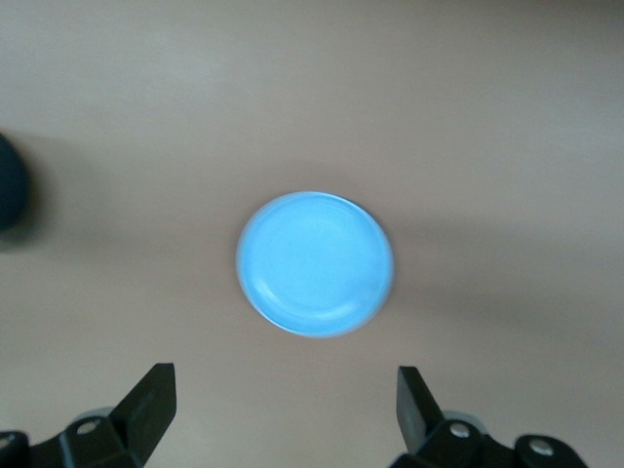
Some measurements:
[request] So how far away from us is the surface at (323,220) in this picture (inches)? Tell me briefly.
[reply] Seen from the camera, the surface at (323,220) lies at a depth of 19.6 inches.
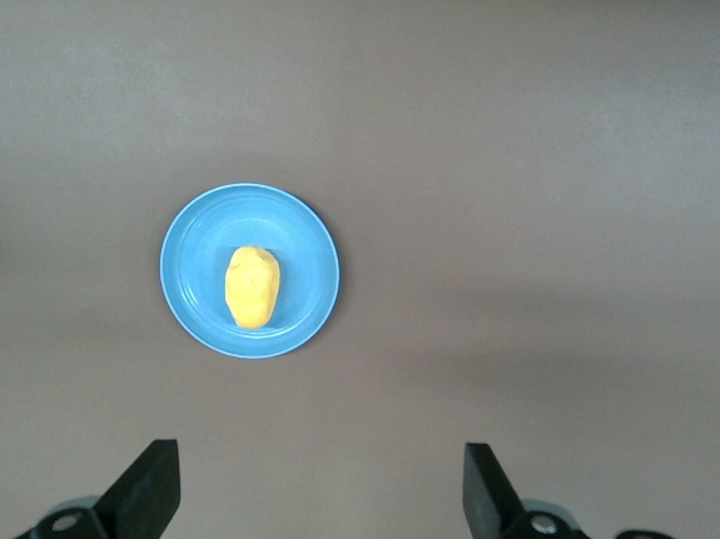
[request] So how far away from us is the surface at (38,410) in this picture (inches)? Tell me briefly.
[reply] Seen from the camera, the surface at (38,410) lies at a depth of 23.2 inches.
